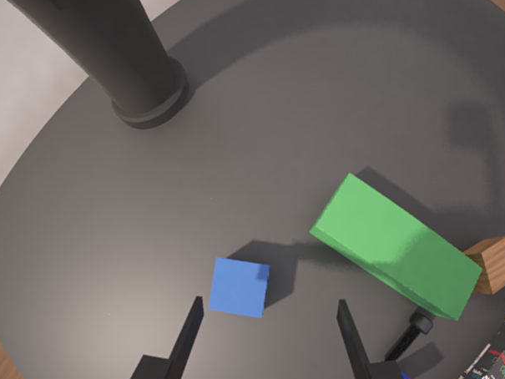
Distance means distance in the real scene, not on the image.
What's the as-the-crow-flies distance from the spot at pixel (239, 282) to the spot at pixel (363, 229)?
10.2 centimeters
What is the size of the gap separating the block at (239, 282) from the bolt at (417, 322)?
11.8 centimeters
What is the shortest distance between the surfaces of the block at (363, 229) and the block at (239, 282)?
4.5 centimeters
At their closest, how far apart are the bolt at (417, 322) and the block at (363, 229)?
0.7 centimeters
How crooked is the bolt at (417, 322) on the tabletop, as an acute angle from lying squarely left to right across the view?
45°
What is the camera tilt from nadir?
15°
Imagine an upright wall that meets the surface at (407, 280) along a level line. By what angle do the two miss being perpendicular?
1°
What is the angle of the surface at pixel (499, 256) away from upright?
90°
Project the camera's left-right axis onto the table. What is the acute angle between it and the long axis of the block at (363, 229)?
36°
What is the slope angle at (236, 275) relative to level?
0°
